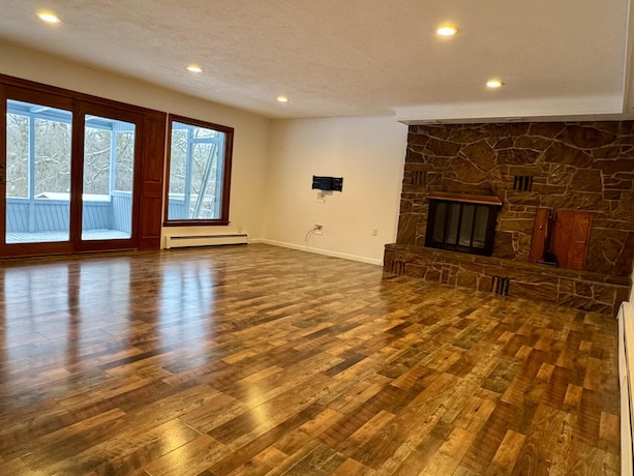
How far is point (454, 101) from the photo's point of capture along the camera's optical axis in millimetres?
5241

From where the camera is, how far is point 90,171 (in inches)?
217

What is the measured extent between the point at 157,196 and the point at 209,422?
5.02 metres

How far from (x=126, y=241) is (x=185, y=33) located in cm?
343

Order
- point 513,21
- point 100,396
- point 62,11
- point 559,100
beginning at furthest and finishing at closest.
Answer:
point 559,100 > point 62,11 > point 513,21 > point 100,396

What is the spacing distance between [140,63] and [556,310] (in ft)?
17.8

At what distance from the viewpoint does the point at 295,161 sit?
7657 millimetres

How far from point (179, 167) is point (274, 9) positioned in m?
4.16

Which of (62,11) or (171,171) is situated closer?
(62,11)

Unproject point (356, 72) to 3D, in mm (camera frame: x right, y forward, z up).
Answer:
(411, 4328, 1722)

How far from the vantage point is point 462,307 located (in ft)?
14.1

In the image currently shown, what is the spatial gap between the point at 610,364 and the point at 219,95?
5.61 meters

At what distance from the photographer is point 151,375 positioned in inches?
89.3

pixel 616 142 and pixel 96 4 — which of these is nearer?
pixel 96 4

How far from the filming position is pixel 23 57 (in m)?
4.66

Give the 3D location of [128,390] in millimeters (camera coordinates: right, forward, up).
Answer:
(-948, 2083, -768)

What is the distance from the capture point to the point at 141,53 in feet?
14.2

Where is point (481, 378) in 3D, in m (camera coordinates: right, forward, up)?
(1.03, 2.58, -0.88)

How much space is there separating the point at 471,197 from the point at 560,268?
1409 millimetres

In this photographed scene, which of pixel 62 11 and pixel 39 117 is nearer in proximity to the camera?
pixel 62 11

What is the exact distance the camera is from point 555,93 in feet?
14.7

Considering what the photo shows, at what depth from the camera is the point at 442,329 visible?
3.50 meters

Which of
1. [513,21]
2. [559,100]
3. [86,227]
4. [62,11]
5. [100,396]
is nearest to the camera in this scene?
[100,396]
